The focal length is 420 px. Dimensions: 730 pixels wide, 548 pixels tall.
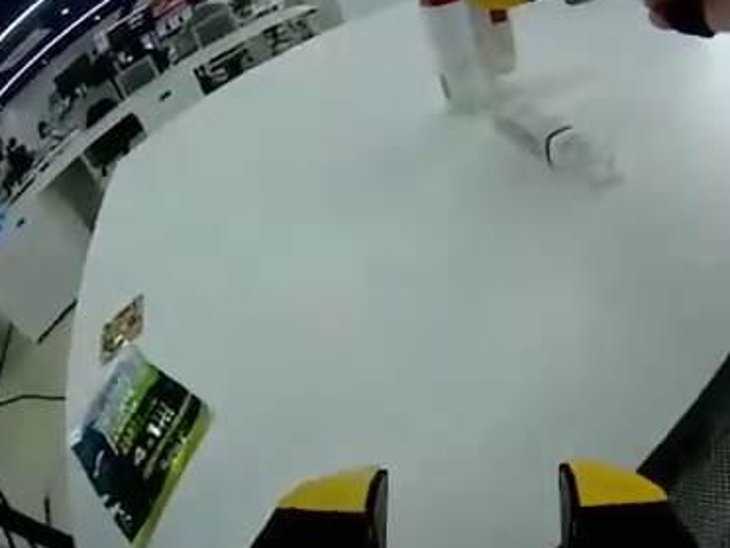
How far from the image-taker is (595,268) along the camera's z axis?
0.209 m

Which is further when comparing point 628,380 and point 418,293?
point 418,293

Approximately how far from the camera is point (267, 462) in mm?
208

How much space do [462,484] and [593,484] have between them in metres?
0.093

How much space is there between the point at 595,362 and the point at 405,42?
26.55 inches

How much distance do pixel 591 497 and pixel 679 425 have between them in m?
0.107

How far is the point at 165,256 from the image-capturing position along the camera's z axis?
16.53 inches

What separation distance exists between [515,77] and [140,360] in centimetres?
47.7

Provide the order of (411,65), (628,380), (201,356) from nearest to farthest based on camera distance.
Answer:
(628,380) < (201,356) < (411,65)

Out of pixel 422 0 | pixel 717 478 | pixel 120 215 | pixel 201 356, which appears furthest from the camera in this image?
pixel 120 215

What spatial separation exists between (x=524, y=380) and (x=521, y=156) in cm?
19.7

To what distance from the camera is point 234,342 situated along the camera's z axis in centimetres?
28.2

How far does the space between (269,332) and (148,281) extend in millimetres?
213

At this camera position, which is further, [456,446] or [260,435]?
[260,435]

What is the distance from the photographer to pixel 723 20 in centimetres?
15.7

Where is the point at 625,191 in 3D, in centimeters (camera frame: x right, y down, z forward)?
(17.4, -5.9, 23.9)

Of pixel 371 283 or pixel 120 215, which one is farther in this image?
pixel 120 215

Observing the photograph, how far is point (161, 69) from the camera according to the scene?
3521 mm

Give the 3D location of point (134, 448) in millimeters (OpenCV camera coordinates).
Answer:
(-176, 121, 250)

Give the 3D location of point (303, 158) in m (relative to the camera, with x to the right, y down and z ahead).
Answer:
(-0.072, -0.125, 0.442)

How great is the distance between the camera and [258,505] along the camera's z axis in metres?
0.192

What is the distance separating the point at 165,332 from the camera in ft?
1.069

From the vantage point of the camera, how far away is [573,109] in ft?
1.089
